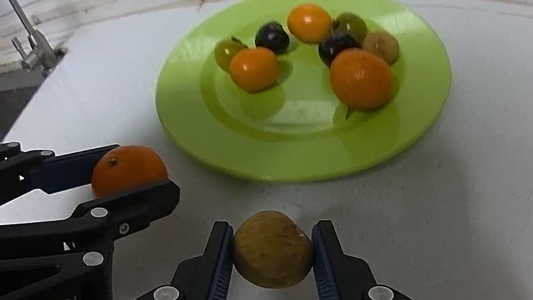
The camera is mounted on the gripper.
Q1. If the orange located at (126, 167) and the small yellow-brown fruit located at (271, 251) were swept rightward together in the camera's view, which of the orange located at (126, 167) or the small yellow-brown fruit located at (271, 251) would be at the back, liable to be bumped from behind?
a) the orange
b) the small yellow-brown fruit
A1. a

Q2. Coming at the tap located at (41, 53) from the same side as the orange located at (126, 167): is that the right or left in the camera image?
a) left
b) right
A2. b

Q3. One person says the small yellow-brown fruit located at (271, 251) is left of the tap in the camera view; another says right. Which word did the mistaken person use: left or right?
a) left
b) right
A3. a

Q4. With y measured downward from the top of the image, whose center has the lower y number, the tap or the orange located at (126, 167)?
a) the tap
b) the orange
A4. a

